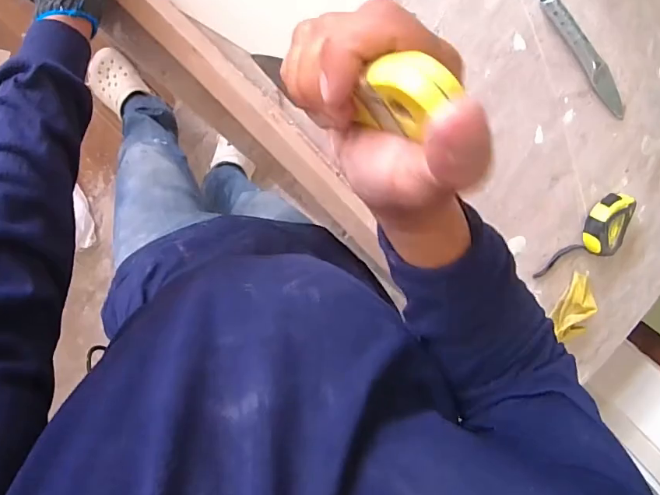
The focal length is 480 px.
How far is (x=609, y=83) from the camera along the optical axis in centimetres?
50.7

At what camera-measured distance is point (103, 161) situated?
116.8 centimetres

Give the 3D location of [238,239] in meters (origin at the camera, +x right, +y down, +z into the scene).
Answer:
(-0.095, -0.008, 0.499)

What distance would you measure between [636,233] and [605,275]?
80 mm

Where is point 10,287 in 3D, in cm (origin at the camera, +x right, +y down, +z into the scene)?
(-17.0, 2.5, 21.8)

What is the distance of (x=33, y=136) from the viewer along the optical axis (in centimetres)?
24.7

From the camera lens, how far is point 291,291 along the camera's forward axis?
1.098 feet

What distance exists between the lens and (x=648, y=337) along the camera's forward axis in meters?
1.129

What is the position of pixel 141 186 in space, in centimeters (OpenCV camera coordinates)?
(-27.5, -8.8, 66.6)

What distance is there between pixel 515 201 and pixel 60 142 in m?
0.476

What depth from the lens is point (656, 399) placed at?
998 mm

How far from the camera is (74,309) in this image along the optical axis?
1146 millimetres

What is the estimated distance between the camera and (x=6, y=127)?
24.0 cm

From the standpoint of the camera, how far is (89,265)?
1176 mm
